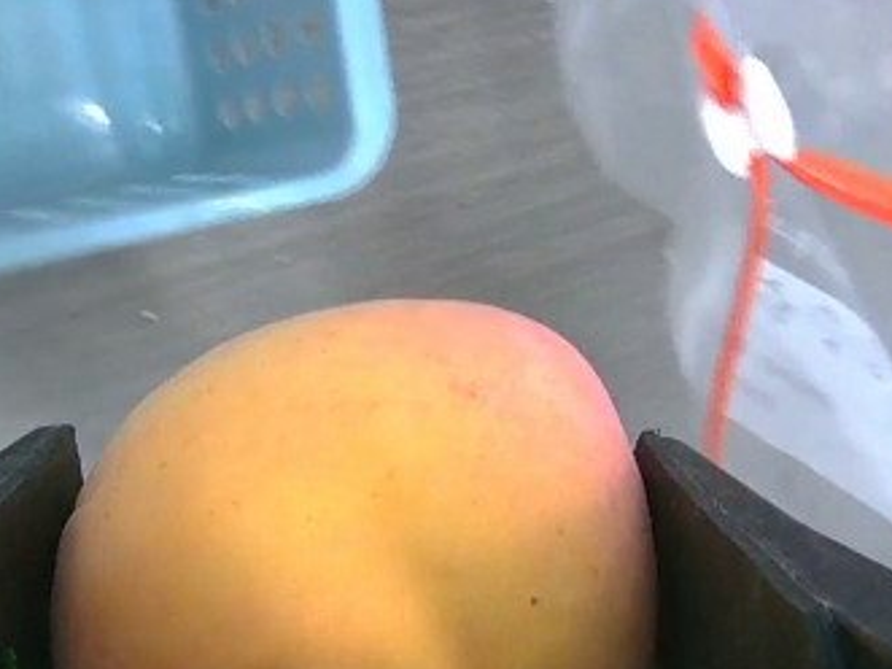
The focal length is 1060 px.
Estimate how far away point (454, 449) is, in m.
0.108
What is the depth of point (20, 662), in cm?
12.0
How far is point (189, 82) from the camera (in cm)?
29.5
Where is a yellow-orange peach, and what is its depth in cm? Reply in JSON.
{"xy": [348, 629], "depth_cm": 9.9}
